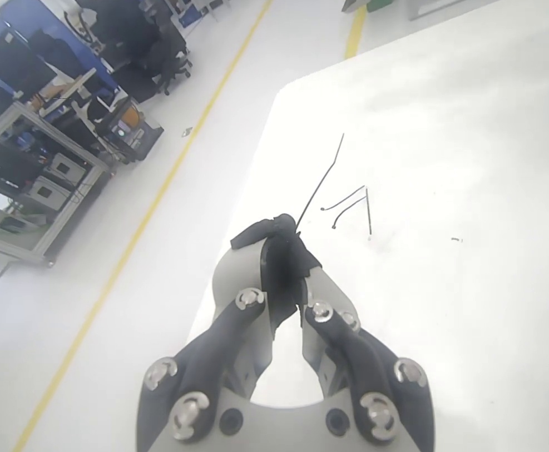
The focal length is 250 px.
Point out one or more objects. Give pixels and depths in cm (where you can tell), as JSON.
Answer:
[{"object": "table", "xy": [503, 137], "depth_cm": 33.1}, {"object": "zip tie", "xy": [326, 173]}]

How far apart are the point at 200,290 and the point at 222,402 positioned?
1.447 m

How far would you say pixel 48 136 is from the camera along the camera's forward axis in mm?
2600

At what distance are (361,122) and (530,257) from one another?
1.166ft

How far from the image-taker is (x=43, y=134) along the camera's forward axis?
2.605 m

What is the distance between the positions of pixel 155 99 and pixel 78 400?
3618 mm

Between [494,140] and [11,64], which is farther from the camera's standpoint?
[11,64]

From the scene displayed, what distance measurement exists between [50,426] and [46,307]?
1.103m

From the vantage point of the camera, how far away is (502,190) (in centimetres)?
29.4

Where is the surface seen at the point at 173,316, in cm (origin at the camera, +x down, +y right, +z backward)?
(52.4, -56.4, -140.7)

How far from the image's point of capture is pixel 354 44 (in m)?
1.995

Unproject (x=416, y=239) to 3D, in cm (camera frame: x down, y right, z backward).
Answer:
(1.9, 18.8, -31.4)

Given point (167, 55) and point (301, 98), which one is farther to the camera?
point (167, 55)

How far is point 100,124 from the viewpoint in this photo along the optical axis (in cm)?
258.6

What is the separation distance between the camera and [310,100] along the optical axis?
62.0 centimetres

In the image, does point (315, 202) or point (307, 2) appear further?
point (307, 2)

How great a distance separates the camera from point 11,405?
5.582ft

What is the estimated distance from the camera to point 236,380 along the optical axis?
0.075 meters
